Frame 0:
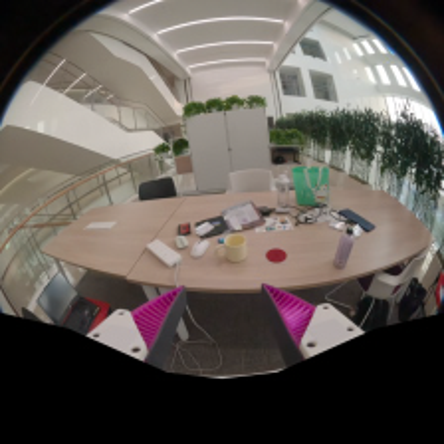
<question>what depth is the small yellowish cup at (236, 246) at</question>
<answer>69.2 centimetres</answer>
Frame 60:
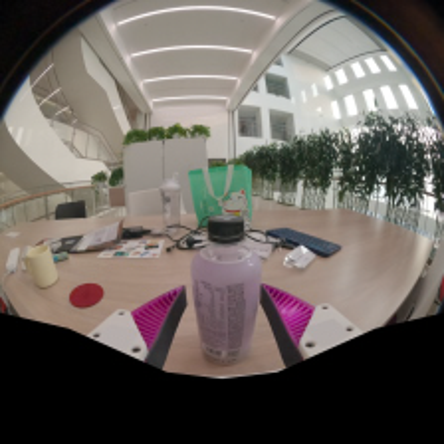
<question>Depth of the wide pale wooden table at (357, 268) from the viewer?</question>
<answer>33.3 centimetres</answer>
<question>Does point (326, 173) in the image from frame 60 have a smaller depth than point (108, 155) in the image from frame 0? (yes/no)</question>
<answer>yes</answer>
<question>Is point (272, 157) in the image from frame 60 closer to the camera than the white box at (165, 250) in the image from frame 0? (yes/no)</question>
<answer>no</answer>
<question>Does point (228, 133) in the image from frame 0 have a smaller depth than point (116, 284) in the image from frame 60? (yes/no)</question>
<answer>no</answer>
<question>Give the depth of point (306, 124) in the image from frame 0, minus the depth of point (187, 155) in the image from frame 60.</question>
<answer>124.0 centimetres</answer>
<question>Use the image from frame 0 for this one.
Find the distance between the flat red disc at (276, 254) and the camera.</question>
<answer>73.0 centimetres</answer>
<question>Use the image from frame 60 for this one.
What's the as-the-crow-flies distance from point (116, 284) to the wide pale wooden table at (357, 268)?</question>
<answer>58.3 centimetres</answer>
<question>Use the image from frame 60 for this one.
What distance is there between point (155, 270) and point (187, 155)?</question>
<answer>296.7 centimetres</answer>
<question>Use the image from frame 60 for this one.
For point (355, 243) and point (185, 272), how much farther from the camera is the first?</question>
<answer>13.1 centimetres</answer>
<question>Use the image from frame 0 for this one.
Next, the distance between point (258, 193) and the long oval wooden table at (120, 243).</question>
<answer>114.6 centimetres</answer>
